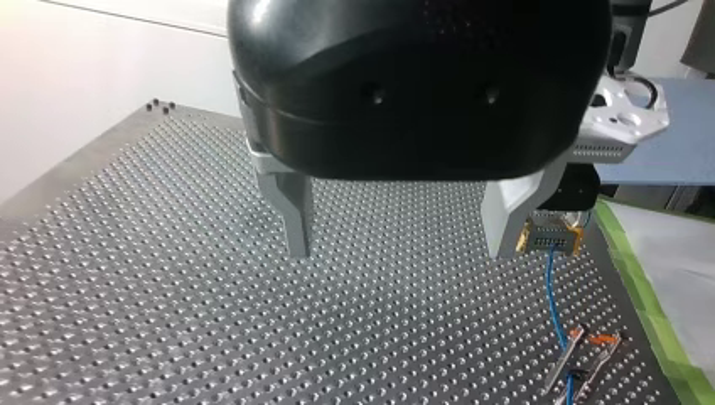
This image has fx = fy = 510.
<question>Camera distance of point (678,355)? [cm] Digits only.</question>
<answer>59.6</answer>
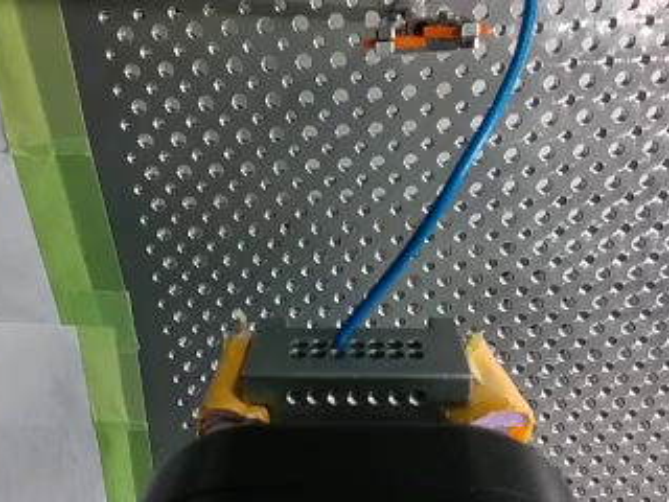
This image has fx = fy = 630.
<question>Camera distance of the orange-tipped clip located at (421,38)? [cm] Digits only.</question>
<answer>20.2</answer>
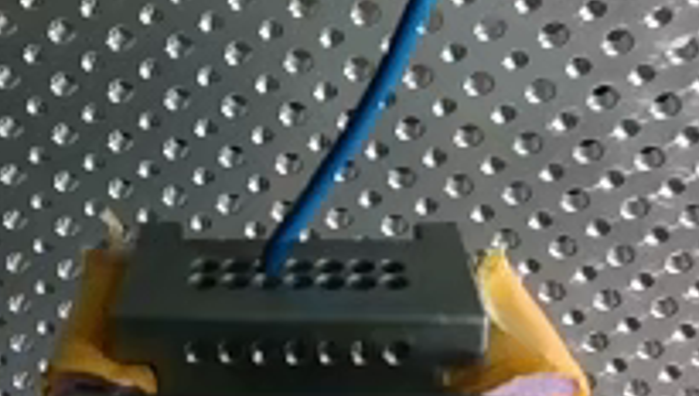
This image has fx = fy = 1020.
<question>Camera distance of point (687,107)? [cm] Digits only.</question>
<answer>34.1</answer>
